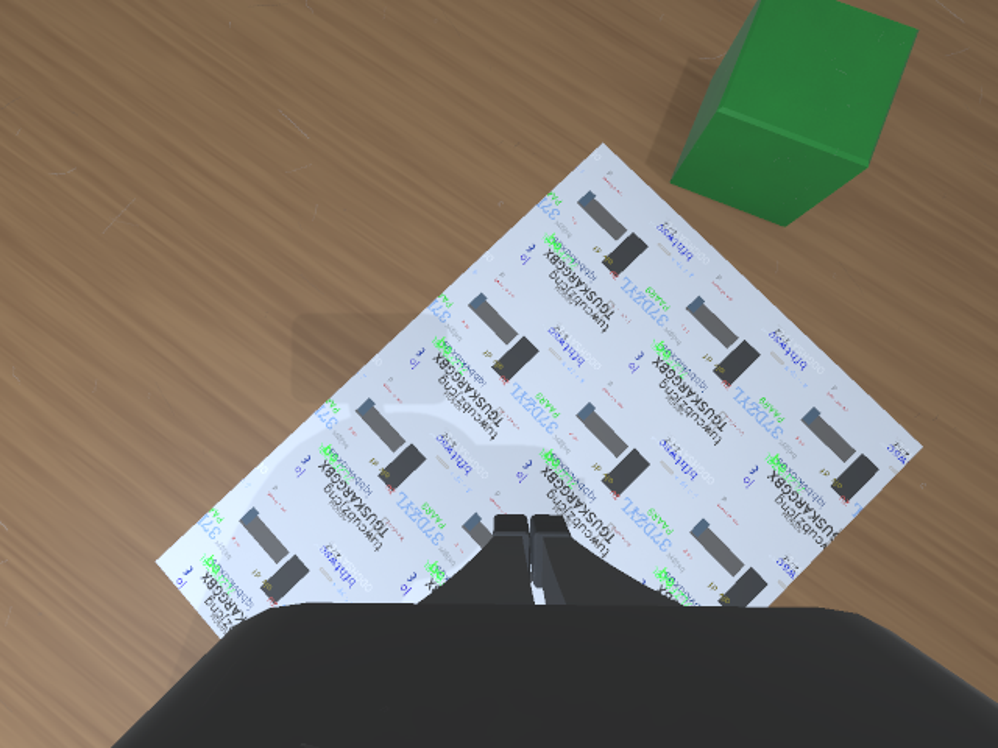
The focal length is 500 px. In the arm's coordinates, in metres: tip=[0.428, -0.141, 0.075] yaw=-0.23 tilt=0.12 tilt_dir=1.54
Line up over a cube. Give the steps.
Cube: at (794, 106)
Spot straight below the gripper: (522, 503)
Offset right in the picture ≈ 0.100 m
Offset up in the picture ≈ 0.158 m
Picture right, in the arm's axes = (cos(yaw), sin(yaw)) = (cos(-0.23), sin(-0.23)) = (0.974, -0.228)
Picture up, in the arm's axes = (-sin(yaw), cos(yaw)) = (0.228, 0.974)
Move = offset right × picture right + offset up × picture up = 0.100 × (0.974, -0.228) + 0.158 × (0.228, 0.974) = (0.133, 0.131) m
Goal = tip + move = (0.428, -0.141) + (0.133, 0.131) = (0.561, -0.010) m
Length of the move = √(0.133² + 0.131²) = 0.187 m
Lined up before moving (within 0.02 m)? 0.187 ≥ 0.02, so no
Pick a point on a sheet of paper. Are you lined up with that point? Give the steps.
Sheet of paper: at (568, 416)
Spot straight below the gripper: (522, 503)
Offset right in the picture ≈ 0.021 m
Offset up in the picture ≈ 0.041 m
Picture right, in the arm's axes = (cos(yaw), sin(yaw)) = (cos(-0.23), sin(-0.23)) = (0.974, -0.228)
Picture up, in the arm's axes = (-sin(yaw), cos(yaw)) = (0.228, 0.974)
Move = offset right × picture right + offset up × picture up = 0.021 × (0.974, -0.228) + 0.041 × (0.228, 0.974) = (0.030, 0.035) m
Goal = tip + move = (0.428, -0.141) + (0.030, 0.035) = (0.458, -0.106) m
Length of the move = √(0.030² + 0.035²) = 0.046 m
Lined up (within 0.02 m)? 0.046 ≥ 0.02, so no
